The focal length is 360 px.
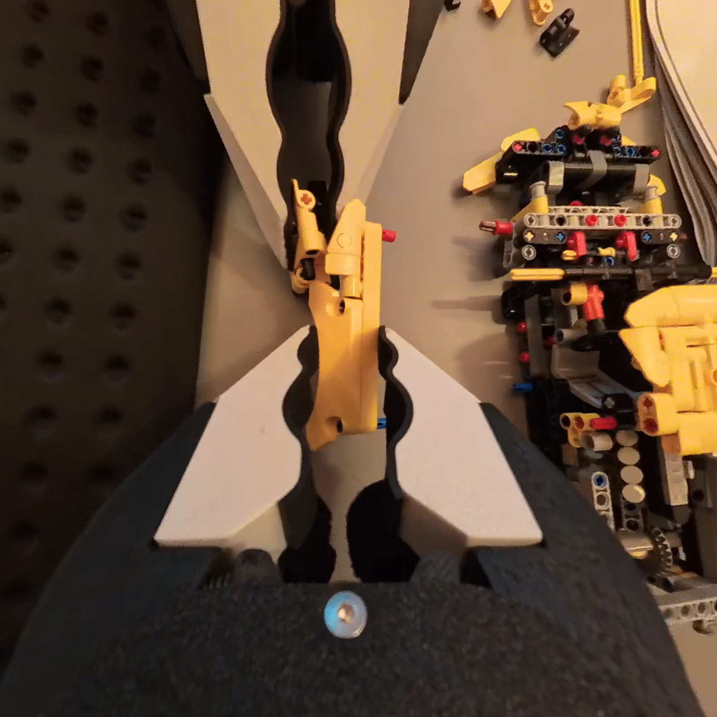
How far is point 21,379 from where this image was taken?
13.6 centimetres

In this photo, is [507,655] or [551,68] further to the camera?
[551,68]

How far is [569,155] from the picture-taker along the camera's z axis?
0.615 feet

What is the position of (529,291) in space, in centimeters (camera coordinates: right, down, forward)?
(8.3, -3.3, 17.4)

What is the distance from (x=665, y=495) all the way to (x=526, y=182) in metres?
0.17

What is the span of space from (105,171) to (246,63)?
0.08m

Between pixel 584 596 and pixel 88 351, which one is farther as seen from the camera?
pixel 88 351

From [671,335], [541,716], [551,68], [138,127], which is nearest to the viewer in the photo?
[541,716]

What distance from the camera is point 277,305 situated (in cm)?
17.7

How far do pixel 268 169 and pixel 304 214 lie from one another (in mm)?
20

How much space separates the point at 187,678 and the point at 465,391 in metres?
0.08

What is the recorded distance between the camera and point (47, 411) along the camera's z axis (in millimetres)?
136

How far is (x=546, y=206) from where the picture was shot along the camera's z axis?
17.7 cm

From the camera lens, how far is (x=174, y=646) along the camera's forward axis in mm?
45

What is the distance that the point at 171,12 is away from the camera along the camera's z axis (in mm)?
107

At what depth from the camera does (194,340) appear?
0.16 meters

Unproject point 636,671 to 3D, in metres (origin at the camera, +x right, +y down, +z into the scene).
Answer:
(0.037, 0.042, 0.047)

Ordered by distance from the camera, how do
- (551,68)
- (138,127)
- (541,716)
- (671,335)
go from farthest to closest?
(551,68)
(138,127)
(671,335)
(541,716)

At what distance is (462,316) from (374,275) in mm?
69

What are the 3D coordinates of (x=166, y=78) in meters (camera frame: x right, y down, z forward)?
(-0.085, -0.125, 0.161)

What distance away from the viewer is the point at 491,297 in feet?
0.65

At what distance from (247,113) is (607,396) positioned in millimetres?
173

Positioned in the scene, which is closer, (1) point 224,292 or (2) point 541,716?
(2) point 541,716
